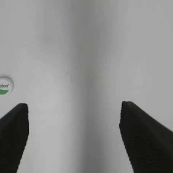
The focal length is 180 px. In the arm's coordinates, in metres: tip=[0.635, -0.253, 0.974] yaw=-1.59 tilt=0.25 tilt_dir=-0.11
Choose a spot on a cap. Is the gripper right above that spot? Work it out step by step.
Cap: at (3, 86)
Where the gripper would land: (70, 73)
Offset right in the image ≈ -0.110 m
Offset up in the image ≈ -0.020 m
Image right, in the arm's axes = (cos(yaw), sin(yaw)) = (cos(-1.59), sin(-1.59)) = (-0.019, -1.000)
Image up, in the arm's axes = (-sin(yaw), cos(yaw)) = (1.000, -0.019)
Move = offset right × image right + offset up × image up = -0.110 × (-0.019, -1.000) + (-0.020) × (1.000, -0.019) = (-0.018, 0.110) m
New position = tip + move = (0.635, -0.253) + (-0.018, 0.110) = (0.617, -0.143) m
Distance to move = √((-0.018)² + 0.110²) = 0.111 m
Lined up (within 0.02 m)? 0.111 ≥ 0.02, so no
